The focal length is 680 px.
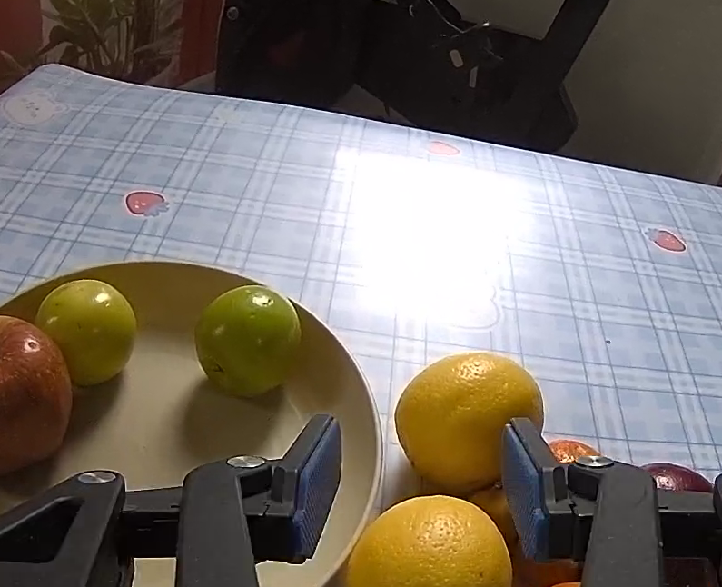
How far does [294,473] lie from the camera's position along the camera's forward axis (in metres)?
0.11

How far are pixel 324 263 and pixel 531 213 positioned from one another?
0.504ft

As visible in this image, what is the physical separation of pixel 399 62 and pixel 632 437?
95.6cm

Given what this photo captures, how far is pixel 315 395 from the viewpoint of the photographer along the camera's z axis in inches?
11.61

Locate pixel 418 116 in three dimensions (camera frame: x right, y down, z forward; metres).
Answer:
(0.101, -0.320, 1.198)

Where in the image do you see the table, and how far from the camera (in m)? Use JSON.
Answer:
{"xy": [706, 311], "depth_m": 0.386}

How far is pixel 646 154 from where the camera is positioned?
127.6 cm

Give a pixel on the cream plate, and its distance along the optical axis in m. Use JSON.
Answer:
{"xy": [161, 411], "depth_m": 0.283}

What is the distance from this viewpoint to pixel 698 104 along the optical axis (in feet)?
3.83

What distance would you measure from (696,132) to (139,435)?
1255 mm

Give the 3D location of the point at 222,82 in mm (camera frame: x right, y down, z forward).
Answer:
(-279, -415, 1284)

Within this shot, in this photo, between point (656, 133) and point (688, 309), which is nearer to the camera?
point (688, 309)

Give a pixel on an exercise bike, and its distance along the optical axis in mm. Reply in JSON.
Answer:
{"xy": [433, 2], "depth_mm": 869}

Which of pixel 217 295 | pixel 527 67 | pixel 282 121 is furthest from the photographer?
pixel 527 67

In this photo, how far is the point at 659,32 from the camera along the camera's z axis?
112.4 centimetres

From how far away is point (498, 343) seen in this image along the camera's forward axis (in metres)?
0.35

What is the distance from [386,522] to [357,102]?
117.0cm

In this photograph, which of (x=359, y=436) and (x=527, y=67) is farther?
(x=527, y=67)

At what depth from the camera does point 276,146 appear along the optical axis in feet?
1.53

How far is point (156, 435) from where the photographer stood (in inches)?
10.80
